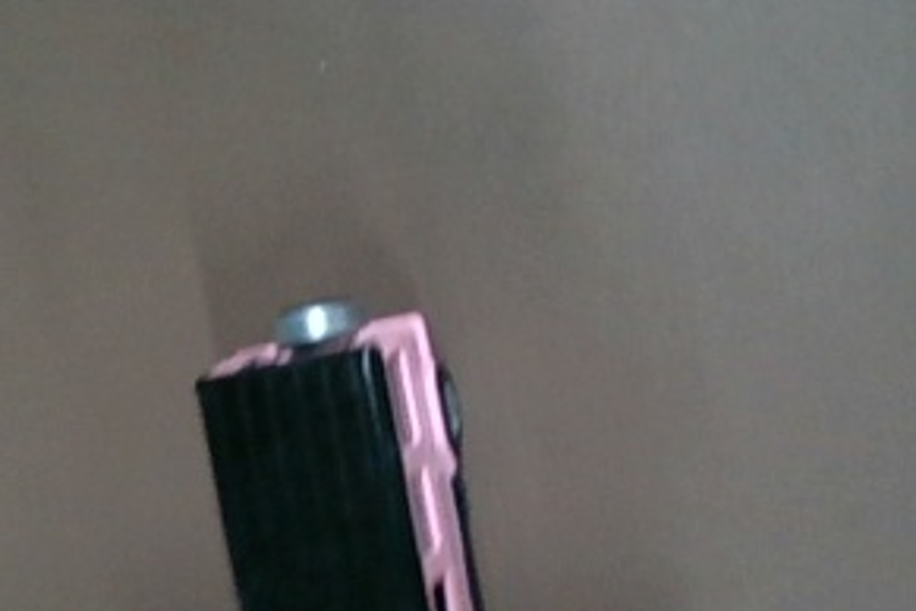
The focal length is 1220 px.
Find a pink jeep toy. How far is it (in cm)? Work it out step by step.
Pixel: (332, 420)
Edge pixels: (240, 601), (469, 560)
Apparent span = sqrt((469 - 240)^2 + (601 - 560)^2) = 233 px
True span: about 5.1 cm
Distance from the camera = focal length * true span / apparent span = 1220 * 5.1 / 233 = 26.7 cm
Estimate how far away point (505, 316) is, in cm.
29.1
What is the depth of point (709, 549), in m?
0.285
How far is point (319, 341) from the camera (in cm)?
27.6
